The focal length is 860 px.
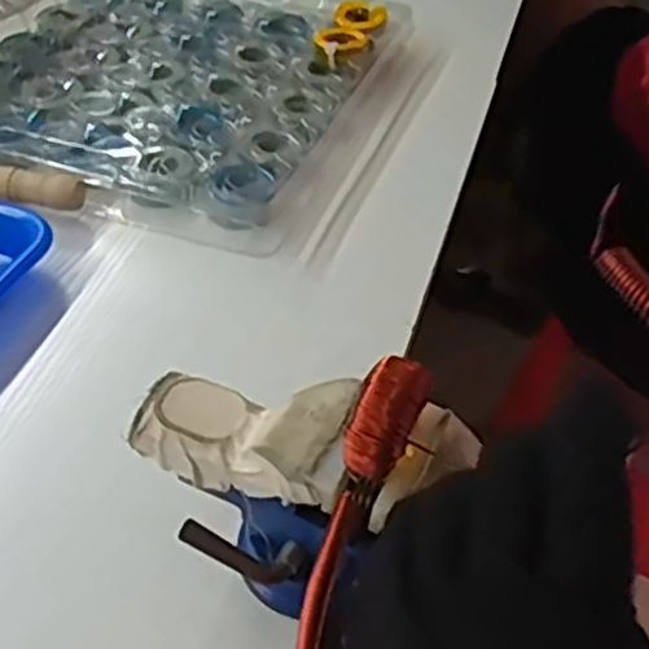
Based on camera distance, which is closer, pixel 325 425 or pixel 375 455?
pixel 375 455

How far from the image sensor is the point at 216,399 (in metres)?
0.344

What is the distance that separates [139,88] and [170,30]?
0.088m

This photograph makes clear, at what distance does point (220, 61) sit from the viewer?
2.129 ft

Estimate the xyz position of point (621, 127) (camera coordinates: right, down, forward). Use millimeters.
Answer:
(344, -229, 1032)

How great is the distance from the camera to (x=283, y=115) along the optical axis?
60.6cm

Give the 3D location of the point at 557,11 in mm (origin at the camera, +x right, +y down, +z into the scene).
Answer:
(271, -366, 1033)

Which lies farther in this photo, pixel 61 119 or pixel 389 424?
pixel 61 119

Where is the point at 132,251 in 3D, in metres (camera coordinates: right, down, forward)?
(-0.116, -0.044, 0.513)

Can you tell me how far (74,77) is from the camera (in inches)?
24.73

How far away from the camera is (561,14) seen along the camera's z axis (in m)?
1.041

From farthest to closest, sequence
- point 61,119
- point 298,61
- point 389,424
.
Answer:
point 298,61, point 61,119, point 389,424

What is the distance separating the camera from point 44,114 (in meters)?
0.588

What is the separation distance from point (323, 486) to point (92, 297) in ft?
0.804

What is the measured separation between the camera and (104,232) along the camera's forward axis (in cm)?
55.5

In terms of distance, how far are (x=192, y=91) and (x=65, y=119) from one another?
0.310 ft

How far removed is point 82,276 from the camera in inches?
20.50

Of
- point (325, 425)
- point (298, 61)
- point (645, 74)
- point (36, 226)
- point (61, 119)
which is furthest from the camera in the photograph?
point (645, 74)

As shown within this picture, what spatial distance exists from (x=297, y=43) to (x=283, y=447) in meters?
0.455

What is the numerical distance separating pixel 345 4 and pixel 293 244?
0.799ft

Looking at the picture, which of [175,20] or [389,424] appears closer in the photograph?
[389,424]

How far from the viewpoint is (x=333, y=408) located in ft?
1.044

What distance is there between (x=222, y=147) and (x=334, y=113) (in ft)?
0.310
